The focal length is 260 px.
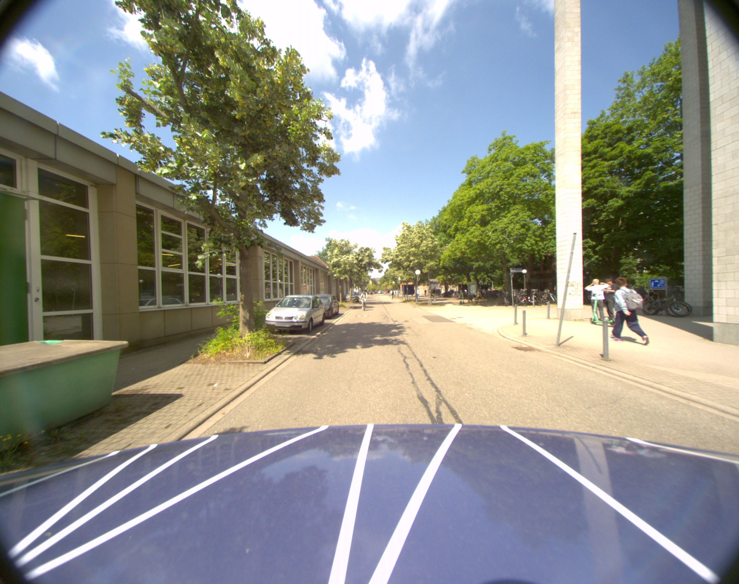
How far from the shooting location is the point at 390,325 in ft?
40.9

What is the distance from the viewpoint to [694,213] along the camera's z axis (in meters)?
11.2

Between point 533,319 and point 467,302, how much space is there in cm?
1372

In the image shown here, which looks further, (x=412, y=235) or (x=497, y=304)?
(x=412, y=235)

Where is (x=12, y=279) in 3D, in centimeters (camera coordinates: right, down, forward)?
(-667, -30, 482)

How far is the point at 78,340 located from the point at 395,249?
28.7 meters

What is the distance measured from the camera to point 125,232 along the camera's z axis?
21.5ft

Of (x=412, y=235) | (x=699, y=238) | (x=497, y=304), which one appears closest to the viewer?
(x=699, y=238)

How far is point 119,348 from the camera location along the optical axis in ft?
20.8

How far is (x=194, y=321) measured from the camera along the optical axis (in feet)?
30.9

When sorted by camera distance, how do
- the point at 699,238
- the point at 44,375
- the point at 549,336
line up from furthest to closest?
the point at 699,238 → the point at 549,336 → the point at 44,375

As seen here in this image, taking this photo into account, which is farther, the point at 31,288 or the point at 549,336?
the point at 549,336

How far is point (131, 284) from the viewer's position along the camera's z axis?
6649 millimetres

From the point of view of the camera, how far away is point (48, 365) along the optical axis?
10.0ft

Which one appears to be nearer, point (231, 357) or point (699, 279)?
point (231, 357)

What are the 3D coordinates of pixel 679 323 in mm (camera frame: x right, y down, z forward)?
(11343, 1061, 9550)

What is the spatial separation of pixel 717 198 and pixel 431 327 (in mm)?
8642

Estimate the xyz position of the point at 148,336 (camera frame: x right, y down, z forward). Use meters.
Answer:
(-6.44, 1.21, 7.52)

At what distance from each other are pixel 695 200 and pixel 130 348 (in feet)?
69.6

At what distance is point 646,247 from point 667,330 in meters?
14.1

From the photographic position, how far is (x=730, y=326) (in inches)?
239

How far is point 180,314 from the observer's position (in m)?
8.78

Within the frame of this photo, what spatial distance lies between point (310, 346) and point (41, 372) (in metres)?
5.92
